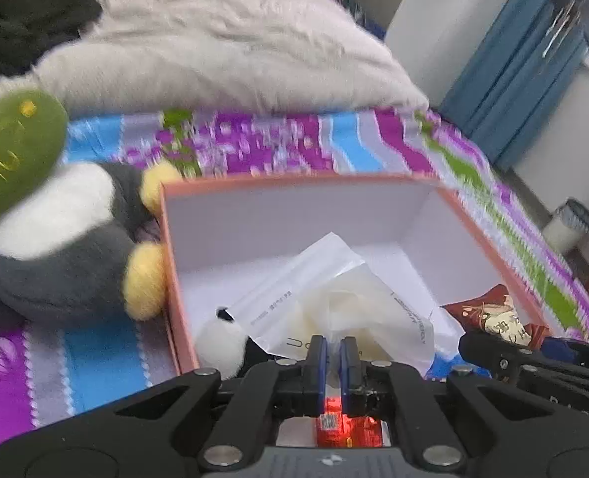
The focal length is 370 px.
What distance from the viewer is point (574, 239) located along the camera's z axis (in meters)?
1.599

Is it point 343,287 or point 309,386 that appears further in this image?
point 343,287

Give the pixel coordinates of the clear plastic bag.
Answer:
(335, 295)

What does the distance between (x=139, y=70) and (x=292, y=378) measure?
50.0cm

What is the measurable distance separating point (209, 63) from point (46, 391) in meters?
0.473

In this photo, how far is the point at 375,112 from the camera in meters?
0.699

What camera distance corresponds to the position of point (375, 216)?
42.4 cm

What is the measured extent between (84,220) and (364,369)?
0.250 meters

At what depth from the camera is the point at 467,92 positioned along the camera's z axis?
6.770ft

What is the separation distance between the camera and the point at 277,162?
52.0 centimetres

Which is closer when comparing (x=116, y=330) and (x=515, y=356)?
(x=515, y=356)

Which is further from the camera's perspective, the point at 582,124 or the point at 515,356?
the point at 582,124

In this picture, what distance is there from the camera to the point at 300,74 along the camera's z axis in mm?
627

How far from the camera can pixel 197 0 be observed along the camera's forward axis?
748 millimetres

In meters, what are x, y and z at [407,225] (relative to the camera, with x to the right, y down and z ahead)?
(0.143, -0.018, 0.456)

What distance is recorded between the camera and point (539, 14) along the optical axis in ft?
4.910

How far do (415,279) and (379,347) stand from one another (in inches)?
12.76

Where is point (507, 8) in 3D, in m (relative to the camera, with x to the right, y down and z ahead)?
(1.217, -1.416, 1.634)
